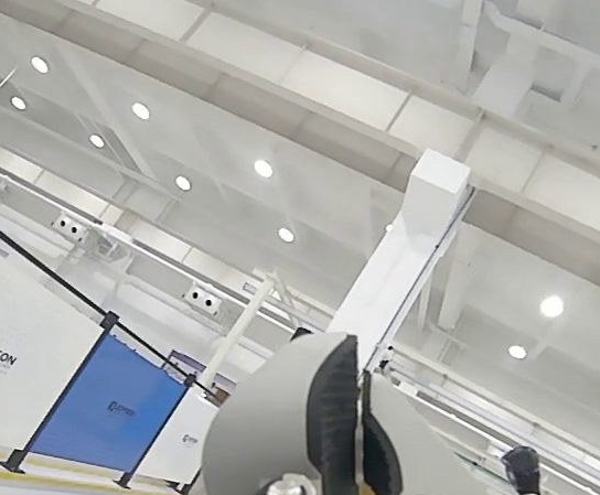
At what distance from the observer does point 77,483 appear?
11.924ft

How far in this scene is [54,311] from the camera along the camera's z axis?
3.166 metres

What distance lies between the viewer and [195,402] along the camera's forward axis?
16.073 feet

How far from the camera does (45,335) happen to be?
317.0 centimetres

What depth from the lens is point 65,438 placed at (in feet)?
11.918
